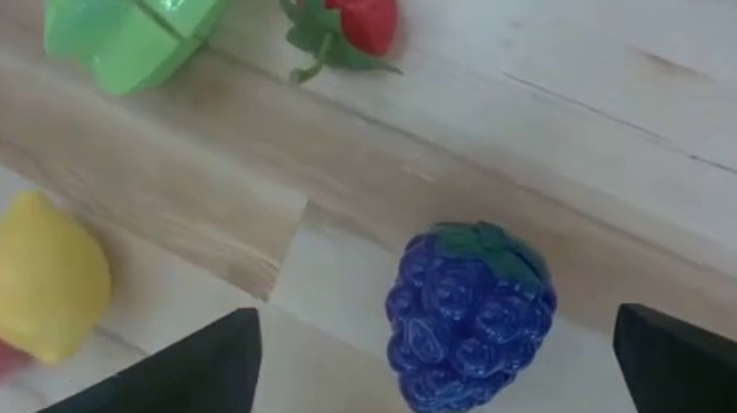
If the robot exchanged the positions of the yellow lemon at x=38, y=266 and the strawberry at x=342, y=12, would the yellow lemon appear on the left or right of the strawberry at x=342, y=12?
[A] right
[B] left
[A]
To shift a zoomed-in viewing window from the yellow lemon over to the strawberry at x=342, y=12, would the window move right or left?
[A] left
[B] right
[B]
